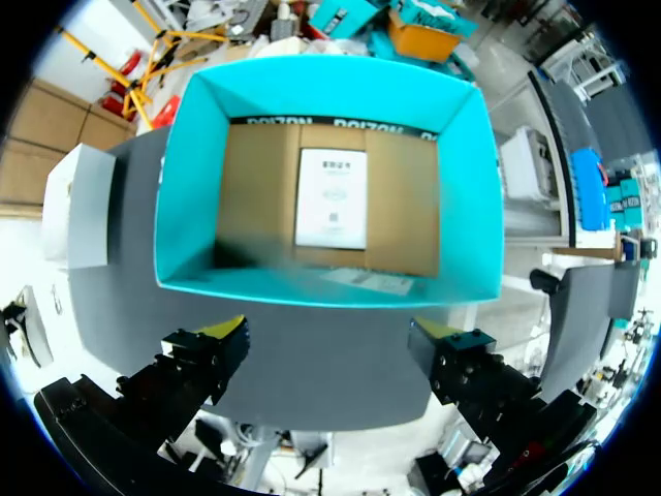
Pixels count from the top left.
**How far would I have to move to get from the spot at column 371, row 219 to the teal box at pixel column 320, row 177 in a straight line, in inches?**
around 4.2 in

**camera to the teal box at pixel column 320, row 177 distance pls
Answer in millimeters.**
around 347 mm

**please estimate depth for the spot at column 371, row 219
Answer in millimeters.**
around 347 mm

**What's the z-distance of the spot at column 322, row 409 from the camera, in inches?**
around 13.9 in

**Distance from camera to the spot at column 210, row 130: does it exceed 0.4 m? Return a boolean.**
false

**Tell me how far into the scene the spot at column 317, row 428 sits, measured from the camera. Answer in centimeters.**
around 35.5 cm

